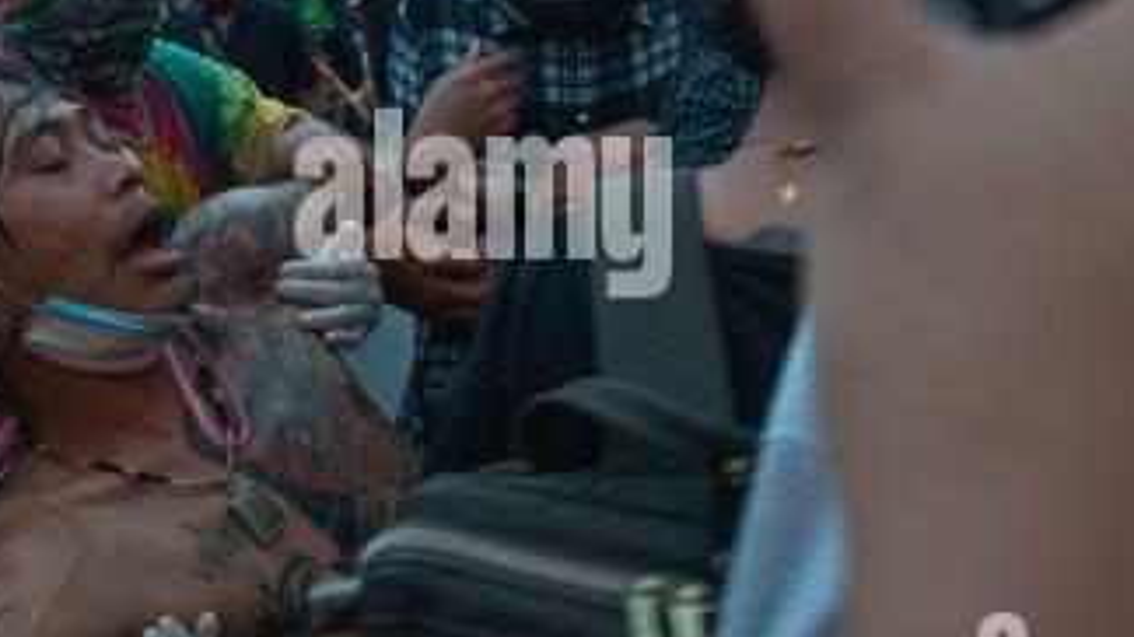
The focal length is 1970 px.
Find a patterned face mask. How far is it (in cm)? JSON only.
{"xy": [92, 29], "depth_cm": 190.5}
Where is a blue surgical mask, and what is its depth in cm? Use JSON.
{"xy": [82, 330], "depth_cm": 143.5}
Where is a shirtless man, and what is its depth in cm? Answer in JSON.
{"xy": [113, 390], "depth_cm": 144.3}
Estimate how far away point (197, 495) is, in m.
1.412
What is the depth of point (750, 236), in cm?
105.8
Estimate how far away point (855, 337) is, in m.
0.723
